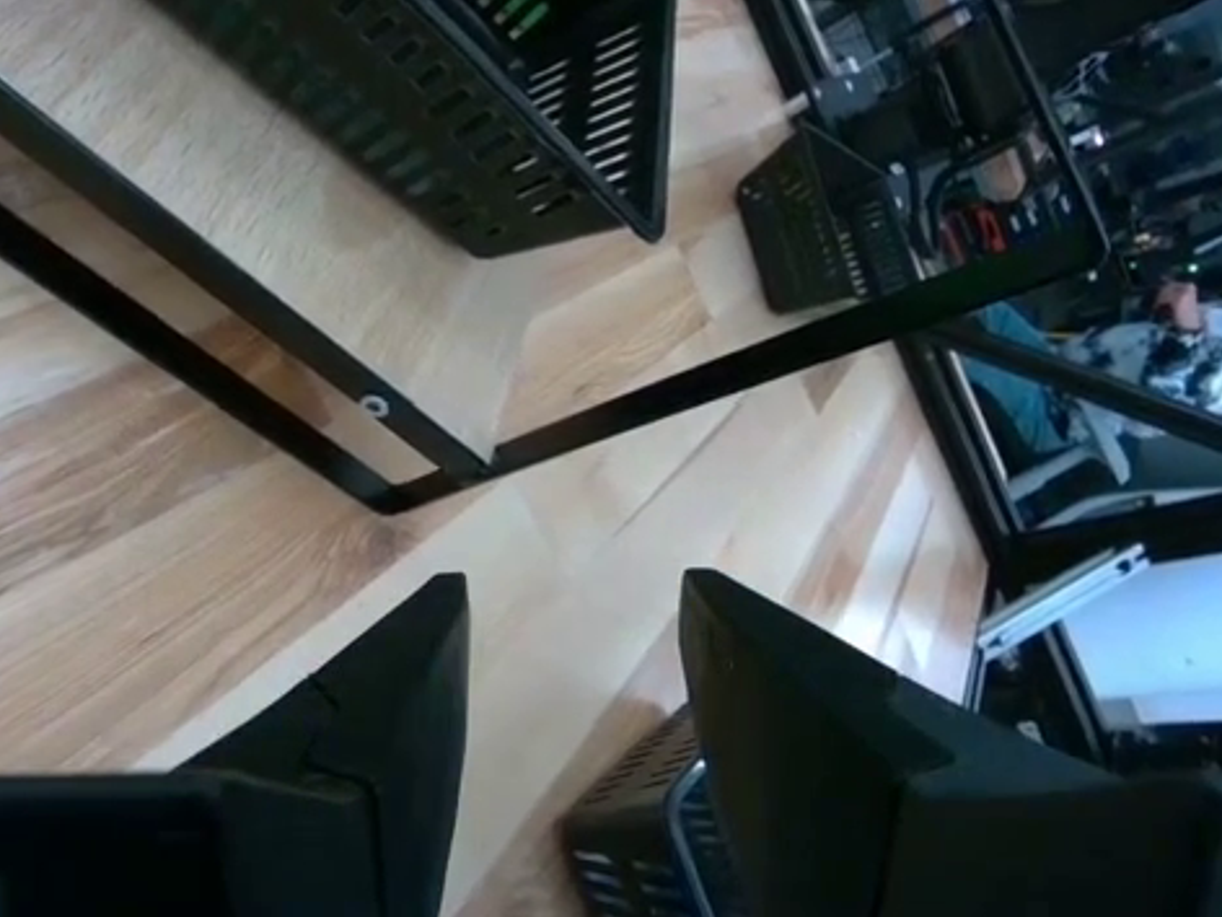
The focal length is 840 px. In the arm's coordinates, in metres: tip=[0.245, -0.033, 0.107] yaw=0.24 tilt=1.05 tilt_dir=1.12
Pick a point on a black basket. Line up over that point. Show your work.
Black basket: at (485, 94)
Spot straight below the gripper: (144, 689)
Offset right in the image ≈ 0.015 m
Offset up in the image ≈ 0.121 m
Image right, in the arm's axes = (cos(yaw), sin(yaw)) = (cos(0.24), sin(0.24)) = (0.971, 0.238)
Image up, in the arm's axes = (-sin(yaw), cos(yaw)) = (-0.238, 0.971)
Move = offset right * image right + offset up * image up = 0.015 * (0.971, 0.238) + 0.121 * (-0.238, 0.971) = (-0.014, 0.121) m
Target = tip + move = (0.245, -0.033) + (-0.014, 0.121) = (0.231, 0.088) m
Distance to move = sqrt((-0.014)^2 + 0.121^2) = 0.122 m
Lined up to begin with (within 0.02 m)? 0.122 >= 0.02, so no
